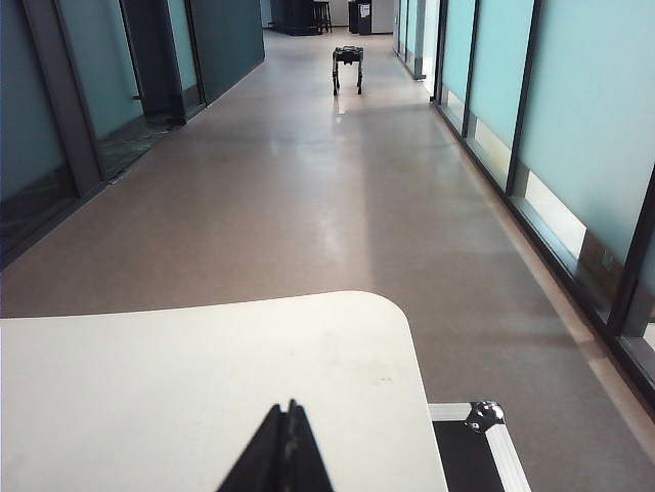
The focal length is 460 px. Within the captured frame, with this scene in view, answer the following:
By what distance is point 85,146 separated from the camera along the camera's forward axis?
2622 mm

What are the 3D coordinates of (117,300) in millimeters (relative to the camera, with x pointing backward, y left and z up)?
(-1767, 817, -212)

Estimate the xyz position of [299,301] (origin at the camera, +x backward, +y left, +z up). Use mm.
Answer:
(-414, 30, -51)

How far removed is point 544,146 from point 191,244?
5.317 ft

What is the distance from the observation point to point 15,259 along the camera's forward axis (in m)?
2.072

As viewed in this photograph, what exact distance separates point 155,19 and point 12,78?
1.816 meters

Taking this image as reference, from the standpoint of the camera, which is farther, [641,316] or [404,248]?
[404,248]

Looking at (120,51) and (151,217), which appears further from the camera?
(120,51)

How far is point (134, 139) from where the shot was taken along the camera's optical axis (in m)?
3.276

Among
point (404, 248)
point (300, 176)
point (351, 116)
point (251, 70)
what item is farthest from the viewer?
point (251, 70)

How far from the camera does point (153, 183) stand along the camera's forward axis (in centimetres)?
285.3

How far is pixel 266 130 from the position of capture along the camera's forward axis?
385.1 cm

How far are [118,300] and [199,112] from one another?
10.510 ft

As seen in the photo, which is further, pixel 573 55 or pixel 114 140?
pixel 114 140

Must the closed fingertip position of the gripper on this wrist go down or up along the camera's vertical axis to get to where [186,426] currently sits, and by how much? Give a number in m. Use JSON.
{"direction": "down", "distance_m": 0.078}

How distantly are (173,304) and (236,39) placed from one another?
15.593ft

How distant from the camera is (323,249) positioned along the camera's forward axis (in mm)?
2081

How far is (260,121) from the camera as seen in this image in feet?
13.548

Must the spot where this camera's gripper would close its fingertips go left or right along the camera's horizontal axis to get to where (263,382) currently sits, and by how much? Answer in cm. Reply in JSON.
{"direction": "left", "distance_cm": 4.0}

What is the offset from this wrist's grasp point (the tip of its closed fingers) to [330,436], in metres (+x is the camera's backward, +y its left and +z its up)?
(-0.191, -0.007, -0.080)

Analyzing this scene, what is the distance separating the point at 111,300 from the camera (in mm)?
1768

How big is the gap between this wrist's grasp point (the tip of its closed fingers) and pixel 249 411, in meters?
0.226

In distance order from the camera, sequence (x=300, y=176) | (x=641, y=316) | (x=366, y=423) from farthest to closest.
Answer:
(x=300, y=176) → (x=641, y=316) → (x=366, y=423)

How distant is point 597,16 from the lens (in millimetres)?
1542

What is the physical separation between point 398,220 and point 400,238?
0.191 m

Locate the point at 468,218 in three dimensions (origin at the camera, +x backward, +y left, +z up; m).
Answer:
(-2.323, -0.672, 0.128)

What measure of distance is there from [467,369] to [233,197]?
1.696m
